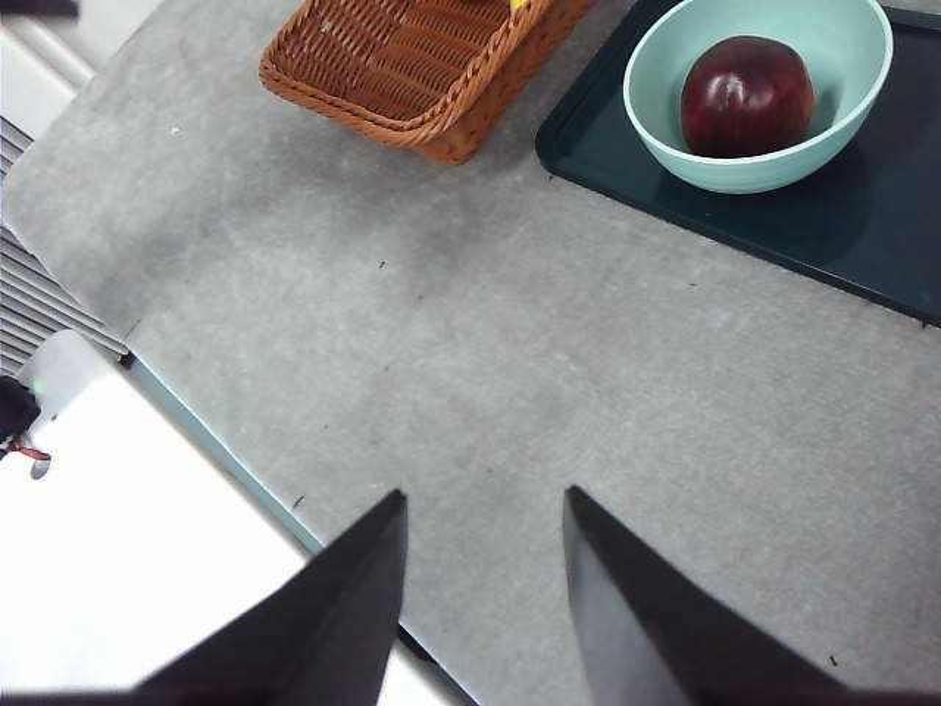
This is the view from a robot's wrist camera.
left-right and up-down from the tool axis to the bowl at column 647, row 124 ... 86 millimeters right and 57 millimeters up.
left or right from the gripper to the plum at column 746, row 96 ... Right.
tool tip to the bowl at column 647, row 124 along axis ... 262 millimeters.
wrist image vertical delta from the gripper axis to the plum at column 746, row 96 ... 70 millimeters up.
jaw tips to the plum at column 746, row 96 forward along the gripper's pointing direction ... 234 millimeters.
